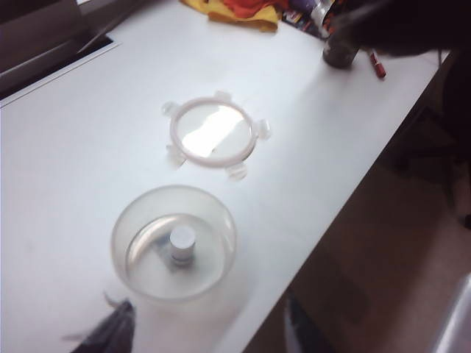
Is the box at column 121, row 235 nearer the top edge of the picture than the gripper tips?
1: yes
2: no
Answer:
1
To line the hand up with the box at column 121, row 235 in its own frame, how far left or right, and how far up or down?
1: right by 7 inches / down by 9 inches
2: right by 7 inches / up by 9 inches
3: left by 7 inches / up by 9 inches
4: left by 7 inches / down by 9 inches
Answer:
4
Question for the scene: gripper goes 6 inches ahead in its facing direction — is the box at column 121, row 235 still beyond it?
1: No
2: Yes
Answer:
2
